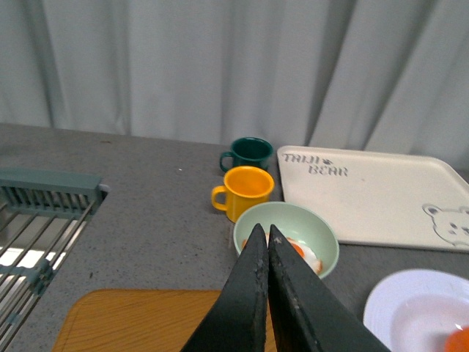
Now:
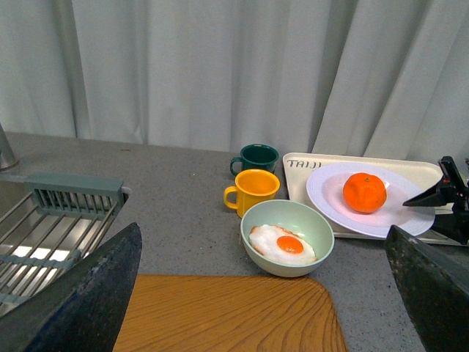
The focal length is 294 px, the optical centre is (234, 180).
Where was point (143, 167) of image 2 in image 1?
[124, 161]
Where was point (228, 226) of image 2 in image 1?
[216, 229]
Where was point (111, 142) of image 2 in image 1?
[90, 133]
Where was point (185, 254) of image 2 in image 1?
[167, 264]
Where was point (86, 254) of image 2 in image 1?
[58, 261]
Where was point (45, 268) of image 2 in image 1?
[12, 276]
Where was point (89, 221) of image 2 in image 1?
[64, 221]
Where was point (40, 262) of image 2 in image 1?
[6, 269]
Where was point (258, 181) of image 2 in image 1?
[250, 180]
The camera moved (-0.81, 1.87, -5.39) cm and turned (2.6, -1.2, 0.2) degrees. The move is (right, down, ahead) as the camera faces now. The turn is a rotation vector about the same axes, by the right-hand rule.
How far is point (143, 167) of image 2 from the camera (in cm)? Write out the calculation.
Same point in image 1: (124, 161)
Lens distortion: small
Without the rotation = (124, 161) rotated by (-2.6, 1.2, -0.2) degrees = (131, 175)
Disparity in x = 131 - 143 = -12 px
Pixels from centre = 131 - 234 = -103 px
Depth = (focal length × move right - pixels from centre × move ahead) / disparity = (294 × (-0.81) - (-103) × (-5.39)) / (-12) = (-238.14 - 555.17) / (-12) = -793.31 / (-12) = 66.1 cm
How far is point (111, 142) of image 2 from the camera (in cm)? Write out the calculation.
Same point in image 1: (90, 133)
Lens distortion: small
Without the rotation = (90, 133) rotated by (-2.6, 1.2, -0.2) degrees = (98, 147)
Disparity in x = 98 - 111 = -13 px
Pixels from centre = 98 - 234 = -136 px
Depth = (focal length × move right - pixels from centre × move ahead) / disparity = (294 × (-0.81) - (-136) × (-5.39)) / (-13) = (-238.14 - 733.04) / (-13) = -971.18 / (-13) = 74.7 cm
